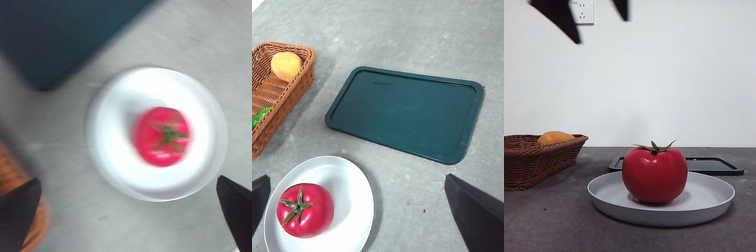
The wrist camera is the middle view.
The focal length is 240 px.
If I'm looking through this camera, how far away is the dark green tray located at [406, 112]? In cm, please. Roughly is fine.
~43cm.
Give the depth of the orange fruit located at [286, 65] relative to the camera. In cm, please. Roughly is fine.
~51cm.
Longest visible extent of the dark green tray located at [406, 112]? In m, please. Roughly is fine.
~0.27m.
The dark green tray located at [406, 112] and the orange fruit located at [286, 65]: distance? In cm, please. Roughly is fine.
~28cm.
